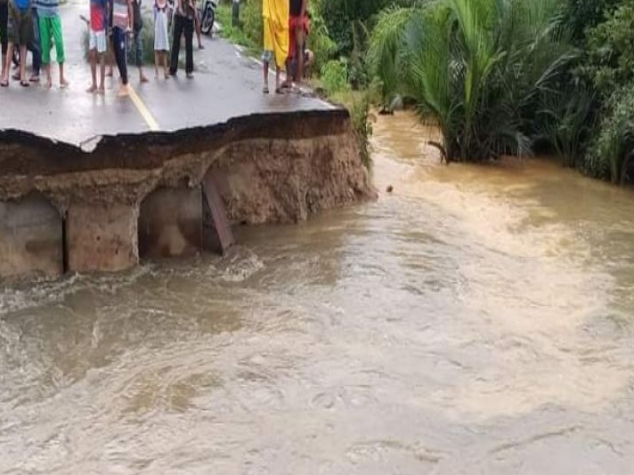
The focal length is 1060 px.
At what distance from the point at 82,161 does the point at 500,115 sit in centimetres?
851

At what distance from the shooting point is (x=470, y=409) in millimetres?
7026

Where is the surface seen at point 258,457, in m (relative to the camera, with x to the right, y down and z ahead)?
(-0.35, 1.31, 6.22)

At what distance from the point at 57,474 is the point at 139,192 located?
4.39 metres

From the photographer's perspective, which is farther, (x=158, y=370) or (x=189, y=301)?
(x=189, y=301)

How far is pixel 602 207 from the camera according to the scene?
13.8 m

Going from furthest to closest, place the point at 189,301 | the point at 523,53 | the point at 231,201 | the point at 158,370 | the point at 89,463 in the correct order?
1. the point at 523,53
2. the point at 231,201
3. the point at 189,301
4. the point at 158,370
5. the point at 89,463

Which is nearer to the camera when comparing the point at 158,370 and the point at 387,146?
the point at 158,370

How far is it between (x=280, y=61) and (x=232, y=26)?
11352mm

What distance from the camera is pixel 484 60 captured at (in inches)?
610

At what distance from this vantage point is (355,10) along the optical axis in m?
23.1

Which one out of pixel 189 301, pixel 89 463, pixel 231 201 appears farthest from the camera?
pixel 231 201

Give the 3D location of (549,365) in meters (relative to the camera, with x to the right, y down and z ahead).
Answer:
(1.74, 0.96, 7.94)

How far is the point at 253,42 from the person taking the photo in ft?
66.6

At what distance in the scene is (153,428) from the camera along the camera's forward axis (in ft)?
21.8

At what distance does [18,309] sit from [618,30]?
9.68 metres

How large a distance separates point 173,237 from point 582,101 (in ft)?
26.3

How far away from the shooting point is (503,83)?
52.5 ft

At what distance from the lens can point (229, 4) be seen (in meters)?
31.1

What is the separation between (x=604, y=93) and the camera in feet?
51.3

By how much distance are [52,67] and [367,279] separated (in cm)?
706

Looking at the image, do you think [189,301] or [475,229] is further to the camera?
[475,229]

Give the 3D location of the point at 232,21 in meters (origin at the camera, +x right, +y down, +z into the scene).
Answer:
(-1.94, -4.95, 24.38)
